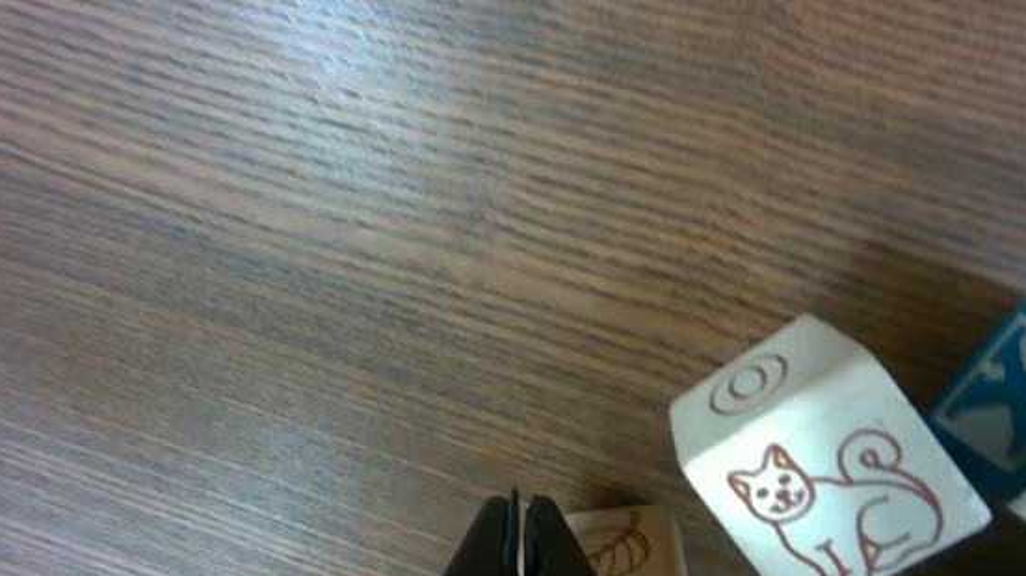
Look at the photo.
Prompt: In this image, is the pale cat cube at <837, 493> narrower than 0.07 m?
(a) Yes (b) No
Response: (a)

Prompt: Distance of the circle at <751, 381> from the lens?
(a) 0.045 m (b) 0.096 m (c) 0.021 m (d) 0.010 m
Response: (b)

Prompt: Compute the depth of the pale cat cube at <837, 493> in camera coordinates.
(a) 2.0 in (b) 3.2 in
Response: (b)

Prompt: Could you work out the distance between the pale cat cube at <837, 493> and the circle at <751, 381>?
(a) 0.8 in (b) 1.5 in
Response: (a)

